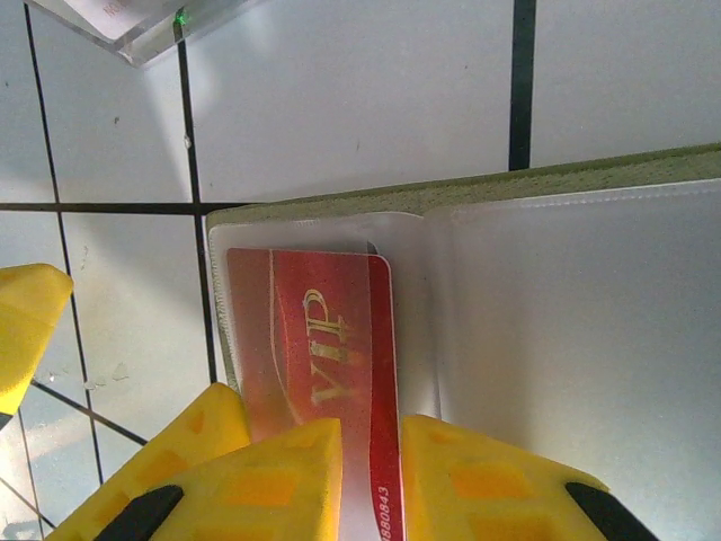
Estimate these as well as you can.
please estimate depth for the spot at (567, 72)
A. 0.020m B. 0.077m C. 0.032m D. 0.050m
B.
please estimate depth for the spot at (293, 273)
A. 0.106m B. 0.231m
A.
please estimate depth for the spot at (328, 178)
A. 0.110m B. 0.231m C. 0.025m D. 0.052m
A.
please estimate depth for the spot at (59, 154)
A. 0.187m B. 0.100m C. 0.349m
A.
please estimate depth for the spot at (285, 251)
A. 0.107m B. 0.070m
A.
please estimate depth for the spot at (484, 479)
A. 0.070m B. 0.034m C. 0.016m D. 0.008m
A.
